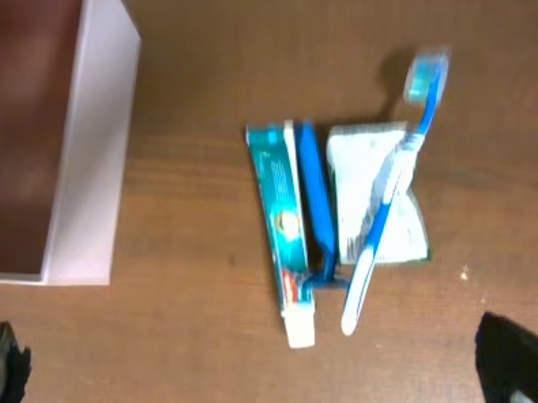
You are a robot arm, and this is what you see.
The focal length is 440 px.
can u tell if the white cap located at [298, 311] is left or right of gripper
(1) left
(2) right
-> 2
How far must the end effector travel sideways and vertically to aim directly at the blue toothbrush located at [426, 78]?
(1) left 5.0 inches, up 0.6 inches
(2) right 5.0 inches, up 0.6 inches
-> 2
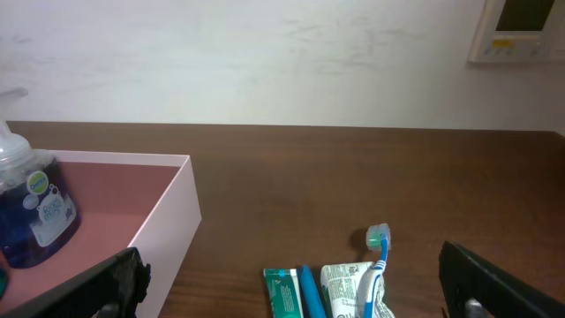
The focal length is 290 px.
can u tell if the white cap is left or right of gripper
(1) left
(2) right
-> 1
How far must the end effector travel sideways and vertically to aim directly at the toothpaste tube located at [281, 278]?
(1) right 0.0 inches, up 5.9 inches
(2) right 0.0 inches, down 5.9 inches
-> 2
